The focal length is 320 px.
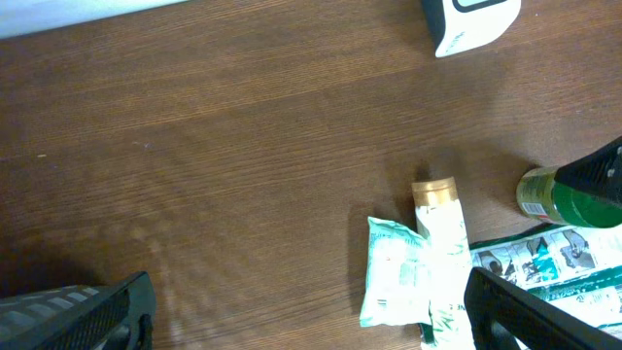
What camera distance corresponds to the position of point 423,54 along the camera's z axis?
408 mm

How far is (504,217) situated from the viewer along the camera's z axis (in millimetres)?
398

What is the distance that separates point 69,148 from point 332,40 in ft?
1.18

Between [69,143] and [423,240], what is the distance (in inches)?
17.57

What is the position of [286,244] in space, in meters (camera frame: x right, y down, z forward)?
(-0.032, 0.085, 0.390)

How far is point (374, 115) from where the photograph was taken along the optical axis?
402 millimetres

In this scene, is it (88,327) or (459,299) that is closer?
(88,327)

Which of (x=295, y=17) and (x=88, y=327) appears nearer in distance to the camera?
(x=88, y=327)

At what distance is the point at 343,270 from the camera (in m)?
0.39

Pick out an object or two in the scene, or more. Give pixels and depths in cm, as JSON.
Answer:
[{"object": "wood table", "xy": [224, 146], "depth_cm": 39.5}]

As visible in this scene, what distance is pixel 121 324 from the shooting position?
0.262 ft

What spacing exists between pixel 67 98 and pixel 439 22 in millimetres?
467

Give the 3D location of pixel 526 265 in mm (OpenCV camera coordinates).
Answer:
(259, 110, 378)

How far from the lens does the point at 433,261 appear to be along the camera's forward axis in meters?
0.36

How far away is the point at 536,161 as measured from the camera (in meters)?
0.40

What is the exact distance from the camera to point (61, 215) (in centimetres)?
38.5

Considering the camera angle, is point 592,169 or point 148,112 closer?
point 592,169
